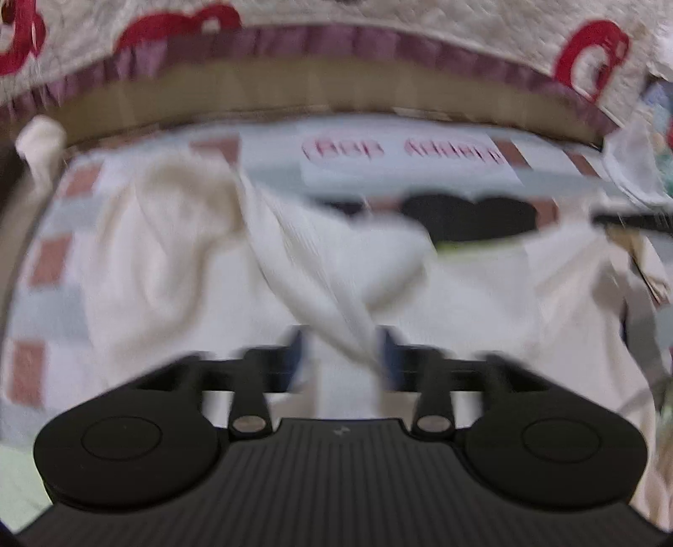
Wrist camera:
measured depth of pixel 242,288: 21.4 cm.
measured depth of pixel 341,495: 4.3 cm.
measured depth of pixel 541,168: 40.7 cm.
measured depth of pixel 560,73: 34.2 cm.
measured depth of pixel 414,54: 35.0 cm.
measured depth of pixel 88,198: 30.3 cm.
